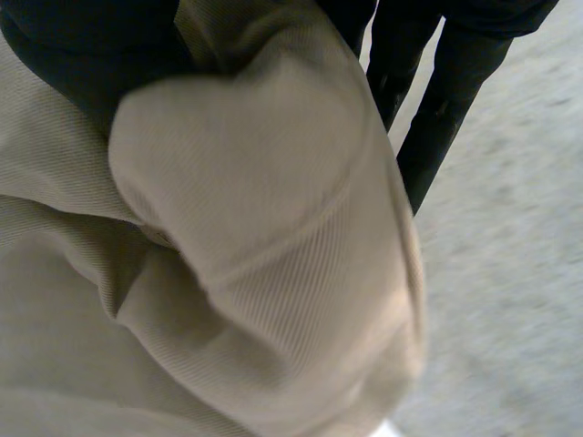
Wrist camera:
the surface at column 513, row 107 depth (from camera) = 59.2 centimeters
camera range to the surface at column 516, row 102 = 59.3 centimeters
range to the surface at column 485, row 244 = 56.3 centimeters
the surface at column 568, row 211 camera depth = 53.8 centimeters
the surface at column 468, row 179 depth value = 59.0 centimeters
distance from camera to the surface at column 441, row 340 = 55.4 centimeters
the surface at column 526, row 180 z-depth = 56.4 centimeters
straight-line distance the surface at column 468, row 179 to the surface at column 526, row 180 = 8.5 centimeters
